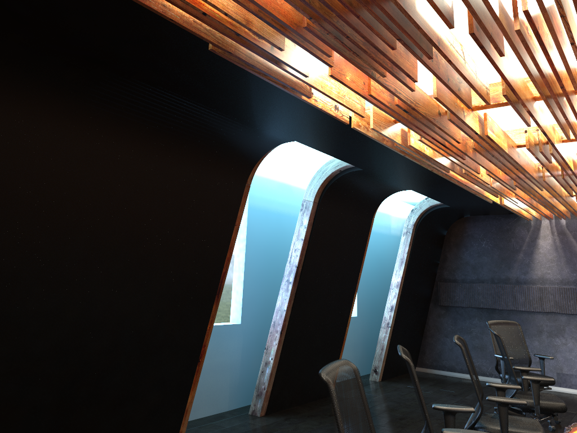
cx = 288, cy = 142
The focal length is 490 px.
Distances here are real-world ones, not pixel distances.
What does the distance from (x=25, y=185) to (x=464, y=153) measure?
3819mm

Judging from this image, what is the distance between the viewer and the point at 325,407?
671cm

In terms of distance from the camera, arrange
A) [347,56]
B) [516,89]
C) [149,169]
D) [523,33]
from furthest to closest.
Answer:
[149,169] > [516,89] > [347,56] > [523,33]

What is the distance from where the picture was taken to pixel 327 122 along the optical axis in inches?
176

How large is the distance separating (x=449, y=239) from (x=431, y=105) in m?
6.98

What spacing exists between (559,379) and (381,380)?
3.03 metres

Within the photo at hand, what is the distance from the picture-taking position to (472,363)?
4519 mm

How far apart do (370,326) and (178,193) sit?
647 cm

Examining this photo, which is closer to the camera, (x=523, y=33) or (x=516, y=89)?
(x=523, y=33)

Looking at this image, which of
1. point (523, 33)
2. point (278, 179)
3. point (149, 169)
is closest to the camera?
point (523, 33)

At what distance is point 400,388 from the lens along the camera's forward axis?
26.8 feet

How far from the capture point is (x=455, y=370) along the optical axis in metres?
9.53

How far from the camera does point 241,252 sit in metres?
7.05

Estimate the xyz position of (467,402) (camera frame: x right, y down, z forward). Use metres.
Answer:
(2.68, 3.89, 7.38)

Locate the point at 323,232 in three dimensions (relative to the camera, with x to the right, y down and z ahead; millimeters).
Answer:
(468, 1217, 6667)

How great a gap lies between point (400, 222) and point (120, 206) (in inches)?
331

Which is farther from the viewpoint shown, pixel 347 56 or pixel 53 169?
pixel 53 169

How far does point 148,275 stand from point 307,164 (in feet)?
14.1

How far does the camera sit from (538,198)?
7002 mm

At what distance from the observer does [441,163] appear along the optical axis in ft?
17.3

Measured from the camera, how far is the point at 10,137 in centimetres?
345

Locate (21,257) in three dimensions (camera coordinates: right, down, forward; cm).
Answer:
(-195, 84, 362)
